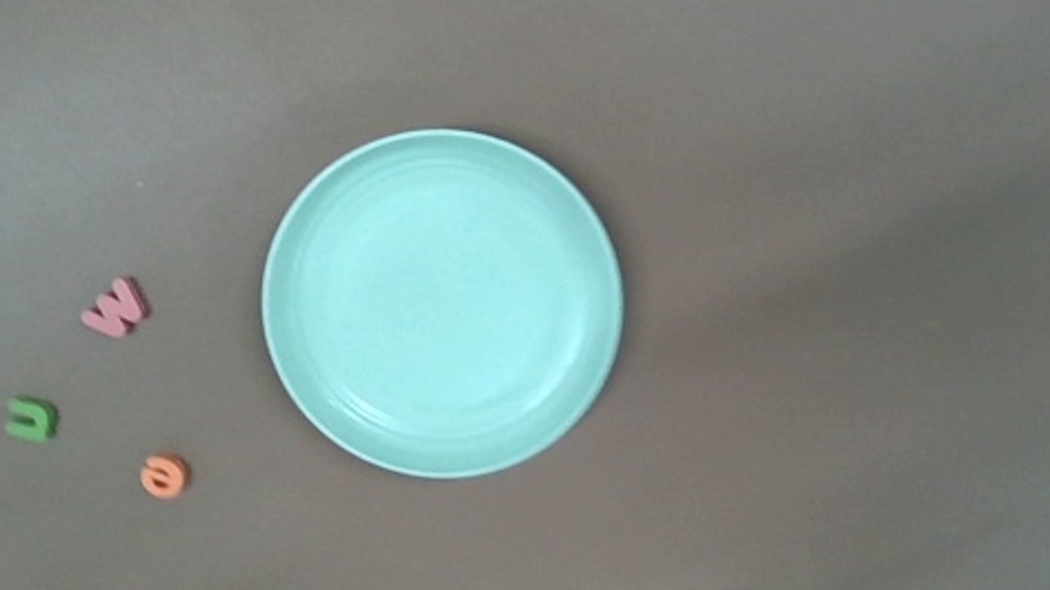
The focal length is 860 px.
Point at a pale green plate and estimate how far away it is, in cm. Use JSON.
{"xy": [443, 301], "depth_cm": 49.9}
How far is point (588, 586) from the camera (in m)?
0.559
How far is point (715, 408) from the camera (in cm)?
52.6
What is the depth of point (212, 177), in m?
0.480
